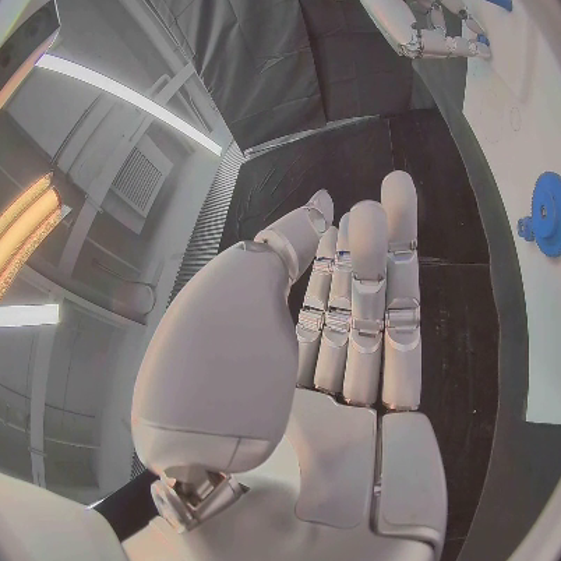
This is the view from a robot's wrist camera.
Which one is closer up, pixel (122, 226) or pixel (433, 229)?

pixel (433, 229)

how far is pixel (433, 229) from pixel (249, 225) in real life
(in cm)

86.0

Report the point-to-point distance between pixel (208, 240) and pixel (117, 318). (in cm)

83.9

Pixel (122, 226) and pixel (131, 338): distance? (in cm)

68.2

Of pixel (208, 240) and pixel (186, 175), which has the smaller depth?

pixel (208, 240)

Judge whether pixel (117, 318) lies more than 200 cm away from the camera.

No.

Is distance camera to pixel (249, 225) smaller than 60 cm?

No.

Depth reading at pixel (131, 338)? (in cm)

111.1

